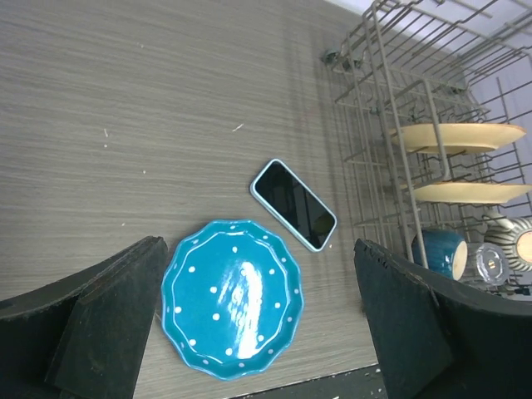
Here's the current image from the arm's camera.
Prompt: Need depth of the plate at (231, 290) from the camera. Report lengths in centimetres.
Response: 42.7 centimetres

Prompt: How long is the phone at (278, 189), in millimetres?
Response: 149 millimetres

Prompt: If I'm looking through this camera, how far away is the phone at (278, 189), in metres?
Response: 0.497 metres

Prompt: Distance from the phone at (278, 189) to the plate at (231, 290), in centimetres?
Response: 16.5 centimetres

